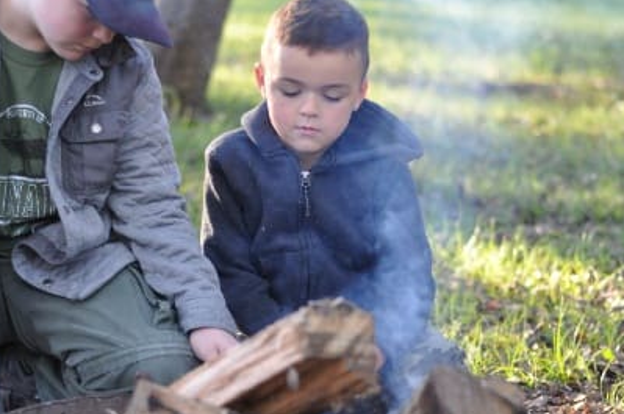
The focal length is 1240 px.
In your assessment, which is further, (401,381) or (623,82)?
(623,82)

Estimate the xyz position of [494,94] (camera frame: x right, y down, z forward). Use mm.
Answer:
(1450, -893, 9862)

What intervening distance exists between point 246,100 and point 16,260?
5.57 meters

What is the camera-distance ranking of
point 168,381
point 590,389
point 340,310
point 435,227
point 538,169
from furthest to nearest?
point 538,169
point 435,227
point 590,389
point 168,381
point 340,310

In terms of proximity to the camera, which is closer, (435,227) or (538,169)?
(435,227)

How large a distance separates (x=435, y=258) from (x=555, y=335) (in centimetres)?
109

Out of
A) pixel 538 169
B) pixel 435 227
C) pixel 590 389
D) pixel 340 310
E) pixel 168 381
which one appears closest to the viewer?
pixel 340 310

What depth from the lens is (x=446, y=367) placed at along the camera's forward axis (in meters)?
2.16

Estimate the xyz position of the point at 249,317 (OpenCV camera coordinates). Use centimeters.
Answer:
(-16, 29, 319)

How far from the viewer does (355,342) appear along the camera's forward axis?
207cm

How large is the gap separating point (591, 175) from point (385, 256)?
152 inches

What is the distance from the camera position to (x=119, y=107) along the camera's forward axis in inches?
121

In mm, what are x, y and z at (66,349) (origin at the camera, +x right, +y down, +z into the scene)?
(-590, 342, 2977)

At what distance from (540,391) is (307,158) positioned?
117cm

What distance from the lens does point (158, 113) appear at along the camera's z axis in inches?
126

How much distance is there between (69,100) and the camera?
2962 mm

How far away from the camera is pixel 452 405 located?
2117 millimetres

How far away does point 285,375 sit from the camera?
6.79ft

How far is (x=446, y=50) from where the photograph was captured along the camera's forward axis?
13.3 meters

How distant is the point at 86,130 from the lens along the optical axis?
303 centimetres

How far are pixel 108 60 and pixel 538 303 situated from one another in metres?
2.24

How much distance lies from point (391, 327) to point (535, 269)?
1.95 m

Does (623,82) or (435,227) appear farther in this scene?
(623,82)
